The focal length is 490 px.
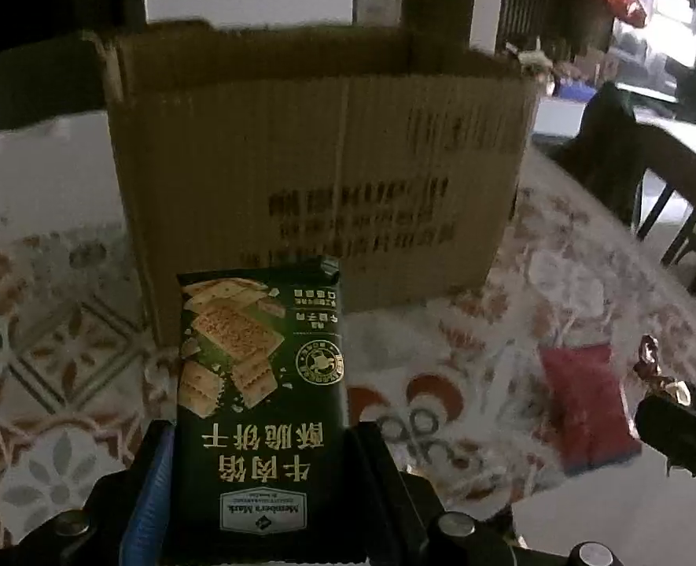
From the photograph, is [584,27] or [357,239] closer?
[357,239]

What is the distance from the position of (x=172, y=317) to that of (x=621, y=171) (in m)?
0.65

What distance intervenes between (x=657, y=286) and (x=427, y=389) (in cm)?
27.0

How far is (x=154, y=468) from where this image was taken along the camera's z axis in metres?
0.09

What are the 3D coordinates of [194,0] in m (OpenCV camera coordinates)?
(-0.377, -0.772, 1.100)

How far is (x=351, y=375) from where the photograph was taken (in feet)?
0.87

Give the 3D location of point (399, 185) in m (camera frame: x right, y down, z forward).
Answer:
(0.028, -0.050, 0.247)

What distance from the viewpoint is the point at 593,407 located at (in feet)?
0.79

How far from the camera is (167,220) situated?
0.21 m

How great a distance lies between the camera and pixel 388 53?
342 millimetres

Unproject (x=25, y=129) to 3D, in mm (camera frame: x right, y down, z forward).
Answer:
(-416, -214, 515)

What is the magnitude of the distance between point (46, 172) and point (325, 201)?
14.06 inches

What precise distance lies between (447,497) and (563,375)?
101 mm

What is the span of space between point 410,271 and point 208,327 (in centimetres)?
18.8

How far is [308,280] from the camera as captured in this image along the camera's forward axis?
0.14m

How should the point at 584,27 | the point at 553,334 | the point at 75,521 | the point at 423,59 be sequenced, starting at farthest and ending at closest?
the point at 584,27
the point at 423,59
the point at 553,334
the point at 75,521

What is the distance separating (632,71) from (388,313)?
3105 mm

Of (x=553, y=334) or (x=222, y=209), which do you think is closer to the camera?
(x=222, y=209)

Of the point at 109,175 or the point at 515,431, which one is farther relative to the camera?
the point at 109,175

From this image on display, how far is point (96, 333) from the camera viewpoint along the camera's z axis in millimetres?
267

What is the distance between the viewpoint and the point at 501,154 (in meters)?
0.26

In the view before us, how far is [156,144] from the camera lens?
18.2 centimetres

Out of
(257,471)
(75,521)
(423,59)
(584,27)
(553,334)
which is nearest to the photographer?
(75,521)
